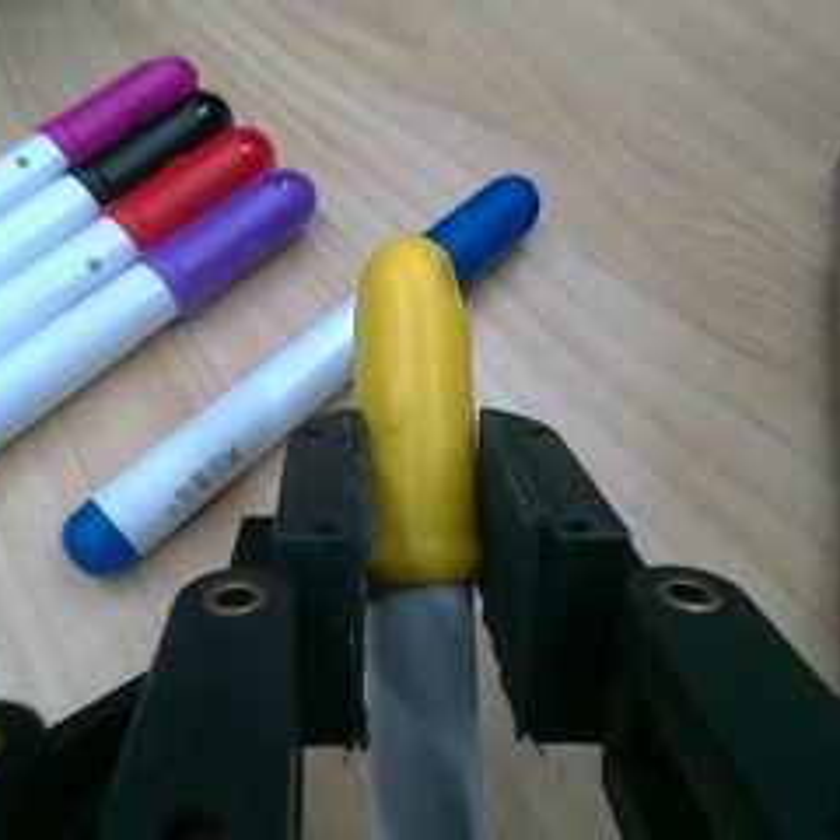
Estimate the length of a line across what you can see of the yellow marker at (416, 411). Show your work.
Physical size ≈ 1.4 cm
Edges: (367, 415), (471, 408)
Size in the image = √((471 - 367)² + (415 - 408)²) = 104 px
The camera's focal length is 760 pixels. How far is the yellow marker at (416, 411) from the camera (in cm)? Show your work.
Distance = focal length · physical size / size in the image = 760 · 1.4 / 104 = 10.2 cm
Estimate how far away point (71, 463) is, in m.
0.160
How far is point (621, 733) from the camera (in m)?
0.070
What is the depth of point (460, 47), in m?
0.235
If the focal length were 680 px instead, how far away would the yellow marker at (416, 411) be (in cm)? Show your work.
Distance = focal length · physical size / size in the image = 680 · 1.4 / 104 = 9.2 cm
